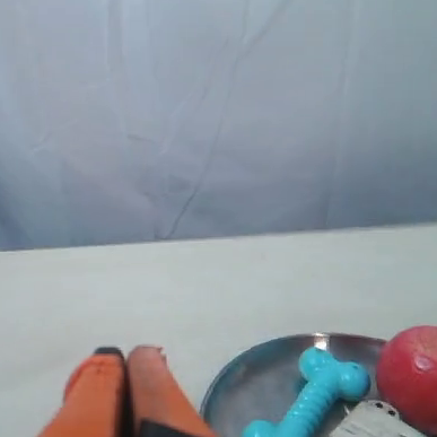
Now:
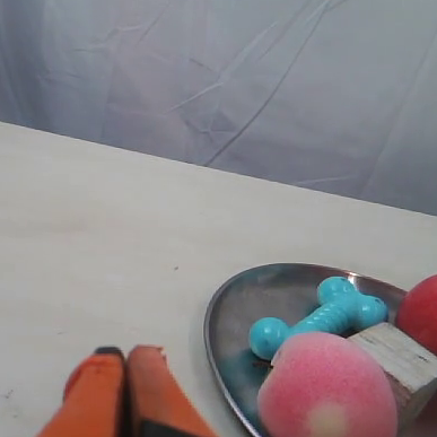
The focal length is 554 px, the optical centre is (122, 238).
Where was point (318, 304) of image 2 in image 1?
[304, 380]
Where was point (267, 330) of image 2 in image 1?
[256, 436]
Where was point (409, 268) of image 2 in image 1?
[383, 300]
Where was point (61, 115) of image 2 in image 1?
[24, 216]
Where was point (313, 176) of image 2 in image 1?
[277, 208]
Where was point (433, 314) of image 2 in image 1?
[407, 376]
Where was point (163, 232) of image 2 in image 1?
[141, 336]
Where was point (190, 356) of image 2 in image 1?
out of view
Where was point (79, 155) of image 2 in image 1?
[47, 268]
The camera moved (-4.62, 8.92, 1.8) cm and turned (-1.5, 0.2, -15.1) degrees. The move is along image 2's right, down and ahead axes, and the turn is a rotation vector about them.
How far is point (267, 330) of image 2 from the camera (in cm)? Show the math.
In image 1: (256, 436)
Lens distortion: small
With the camera's turn undone = (256, 436) rotated by (1.5, -0.2, 15.1) degrees = (199, 447)
Shift in y = 447 - 330 = 117 px
Pixels from centre = 447 - 238 = 209 px
Depth = (focal length * move down - pixels from centre * move ahead) / shift = (554 * 8.92 - 209 * 1.8) / 117 = (4941.68 - 376.2) / 117 = 4565.48 / 117 = 39.0 cm
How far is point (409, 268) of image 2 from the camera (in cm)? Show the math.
In image 1: (383, 300)
Lens distortion: small
With the camera's turn undone = (383, 300) rotated by (1.5, -0.2, 15.1) degrees = (356, 351)
Shift in y = 351 - 268 = 83 px
Pixels from centre = 351 - 238 = 113 px
Depth = (focal length * move down - pixels from centre * move ahead) / shift = (554 * 8.92 - 113 * 1.8) / 83 = (4941.68 - 203.4) / 83 = 4738.28 / 83 = 57.1 cm
